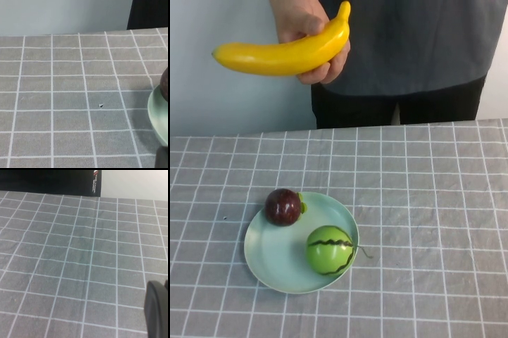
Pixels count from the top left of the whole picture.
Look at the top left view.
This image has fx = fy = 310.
The estimated depth of the surface at (x=31, y=62) from the camera is 20.0 in.
Between the surface at (x=31, y=62) and the surface at (x=68, y=54), the distance is 2.6 in.
Looking at the surface at (x=68, y=105) and the surface at (x=80, y=151), the camera sits closer to the surface at (x=80, y=151).
